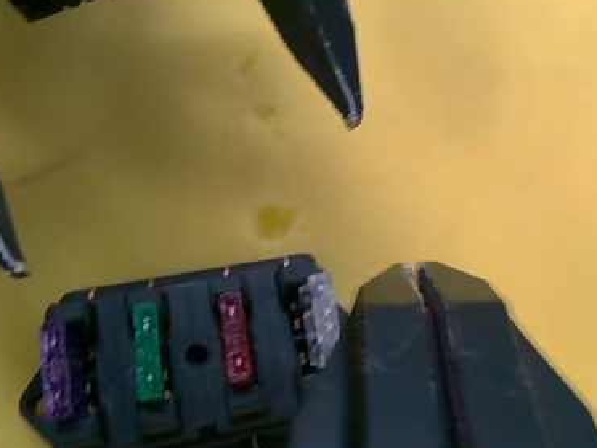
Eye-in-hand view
1. What's the z-distance of the purple fuse at pixel [63, 400] from the camera? Answer in cm.
Estimated at 12.8 centimeters.
2. Give an estimate of the overall length of the purple fuse at pixel [63, 400]. Answer in cm.
About 2.0 centimeters.
3. How far away does the green fuse at pixel [145, 312] sit from the point where this was shot? Answer in cm.
Close to 13.8 centimeters.
